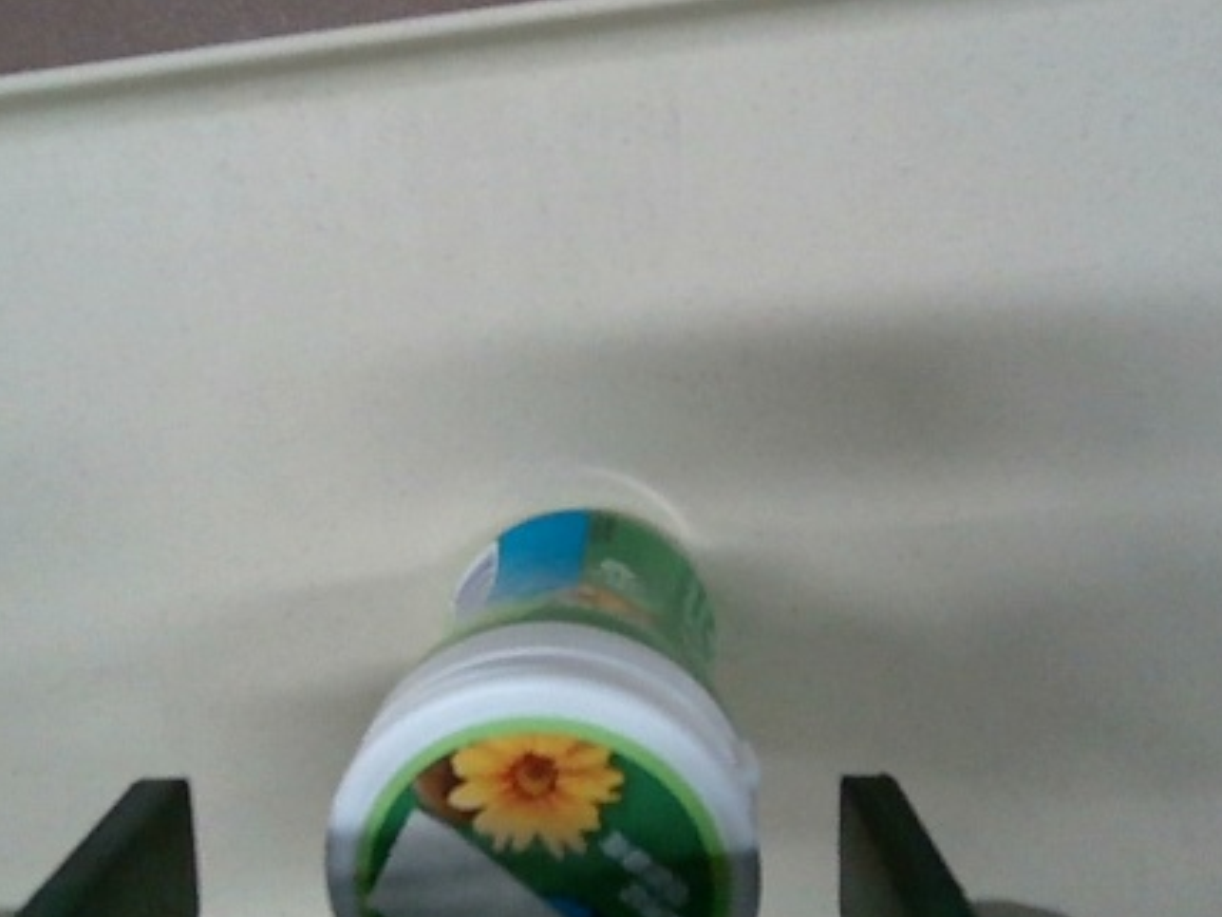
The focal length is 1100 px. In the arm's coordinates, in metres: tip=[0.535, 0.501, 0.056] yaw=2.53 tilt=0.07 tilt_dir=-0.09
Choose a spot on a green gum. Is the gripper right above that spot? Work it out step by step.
Green gum: pixel (545, 864)
Where the gripper would land: (522, 785)
Error right in the picture ~ 0.006 m
Error up in the picture ~ 0.000 m
Picture right, in the arm's axes = (cos(yaw), sin(yaw)) = (cos(2.53), sin(2.53)) = (-0.819, 0.574)
Picture up, in the arm's axes = (-sin(yaw), cos(yaw)) = (-0.574, -0.819)
Move = error right * picture right + error up * picture up = 0.006 * (-0.819, 0.574) + 0.000 * (-0.574, -0.819) = (-0.005, 0.003) m
Goal = tip + move = (0.535, 0.501) + (-0.005, 0.003) = (0.530, 0.504) m
Length of the move = sqrt((-0.005)**2 + 0.003**2) = 0.006 m
Lined up (within 0.02 m)? 0.006 < 0.02, so yes
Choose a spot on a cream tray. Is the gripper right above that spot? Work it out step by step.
Cream tray: pixel (1092, 294)
Where the gripper would land: (522, 785)
Error right in the picture ~ 0.099 m
Error up in the picture ~ 0.064 m
Picture right, in the arm's axes = (cos(yaw), sin(yaw)) = (cos(2.53), sin(2.53)) = (-0.819, 0.574)
Picture up, in the arm's axes = (-sin(yaw), cos(yaw)) = (-0.574, -0.819)
Move = error right * picture right + error up * picture up = 0.099 * (-0.819, 0.574) + 0.064 * (-0.574, -0.819) = (-0.118, 0.004) m
Goal = tip + move = (0.535, 0.501) + (-0.118, 0.004) = (0.417, 0.505) m
Length of the move = sqrt((-0.118)**2 + 0.004**2) = 0.118 m
Lined up (within 0.02 m)? 0.118 >= 0.02, so no
